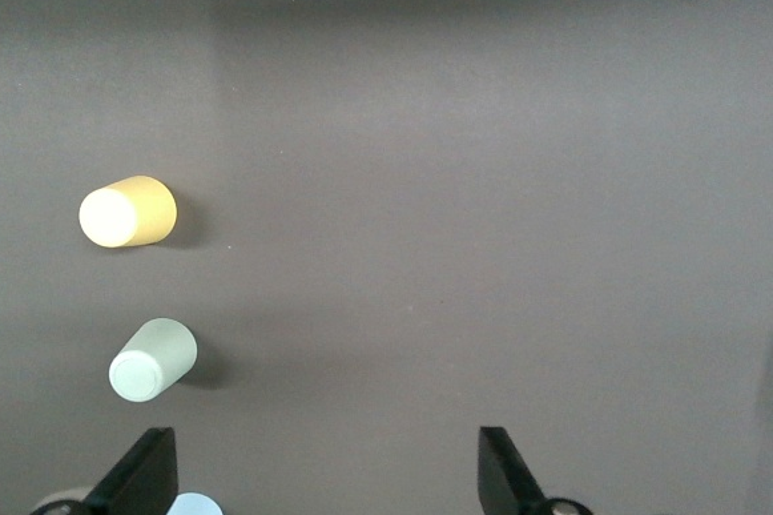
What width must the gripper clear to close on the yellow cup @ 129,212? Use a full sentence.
The yellow cup @ 129,212 measures 6.7 centimetres across.

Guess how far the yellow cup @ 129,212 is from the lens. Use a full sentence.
Seen from the camera, the yellow cup @ 129,212 lies at a depth of 49.3 centimetres.

